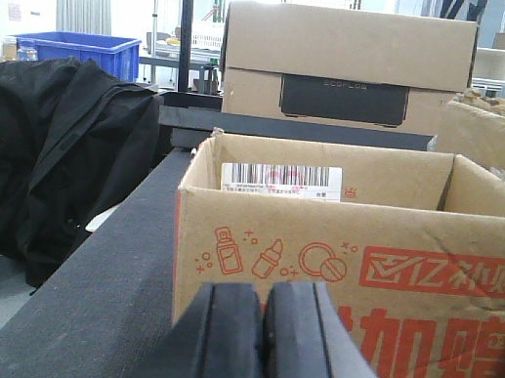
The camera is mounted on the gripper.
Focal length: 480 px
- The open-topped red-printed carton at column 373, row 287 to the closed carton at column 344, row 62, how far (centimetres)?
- About 70.9 centimetres
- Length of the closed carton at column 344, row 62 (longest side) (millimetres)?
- About 459 millimetres
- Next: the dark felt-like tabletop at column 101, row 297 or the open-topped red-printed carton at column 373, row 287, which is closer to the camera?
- The open-topped red-printed carton
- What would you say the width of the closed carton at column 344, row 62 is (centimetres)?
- About 20.9 centimetres
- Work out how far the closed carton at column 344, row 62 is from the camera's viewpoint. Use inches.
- About 35.2 inches
